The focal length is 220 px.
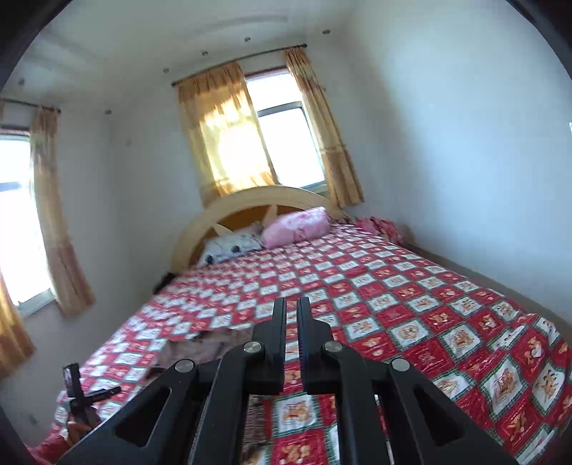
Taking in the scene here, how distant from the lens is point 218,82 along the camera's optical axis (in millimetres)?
1758

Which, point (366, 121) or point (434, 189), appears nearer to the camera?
point (434, 189)

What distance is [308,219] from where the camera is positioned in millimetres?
1710

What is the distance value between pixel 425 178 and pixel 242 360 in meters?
1.932

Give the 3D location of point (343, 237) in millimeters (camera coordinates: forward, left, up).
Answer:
(1427, -373, 53)

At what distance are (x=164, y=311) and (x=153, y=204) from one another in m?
1.517

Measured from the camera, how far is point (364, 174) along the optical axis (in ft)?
6.704

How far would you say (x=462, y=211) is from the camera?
1.179 meters

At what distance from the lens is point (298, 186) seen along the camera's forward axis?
84.42 inches

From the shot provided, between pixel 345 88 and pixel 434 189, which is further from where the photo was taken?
pixel 345 88

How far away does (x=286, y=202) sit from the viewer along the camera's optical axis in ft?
6.666

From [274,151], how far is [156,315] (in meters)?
1.798

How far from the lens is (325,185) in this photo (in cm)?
210.5

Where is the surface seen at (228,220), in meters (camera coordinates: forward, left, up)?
(2.064, 0.576, 0.247)

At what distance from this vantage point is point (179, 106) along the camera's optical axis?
1.796 metres

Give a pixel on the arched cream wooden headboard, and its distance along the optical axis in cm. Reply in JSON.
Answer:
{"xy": [247, 200], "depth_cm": 202.8}

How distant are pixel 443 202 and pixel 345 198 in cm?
92.2

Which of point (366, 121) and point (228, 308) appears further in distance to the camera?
point (366, 121)
